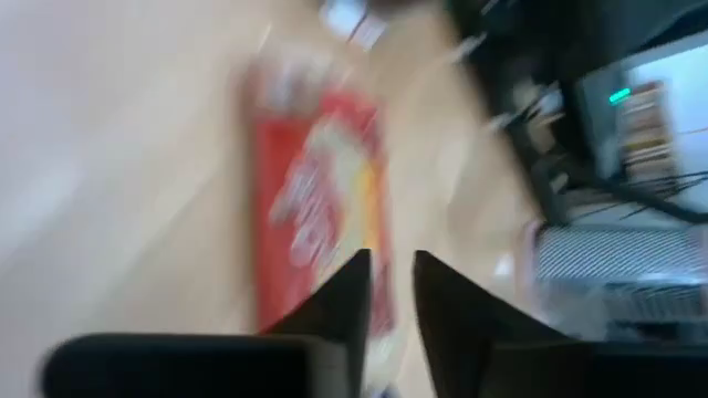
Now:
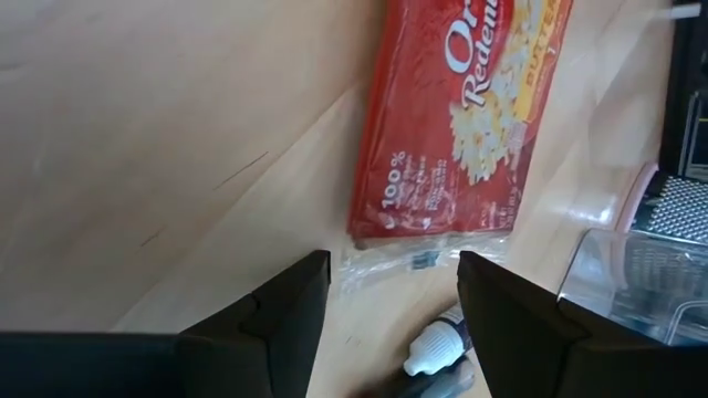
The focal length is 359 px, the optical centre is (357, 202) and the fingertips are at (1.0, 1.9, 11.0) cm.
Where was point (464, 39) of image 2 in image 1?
[303, 247]
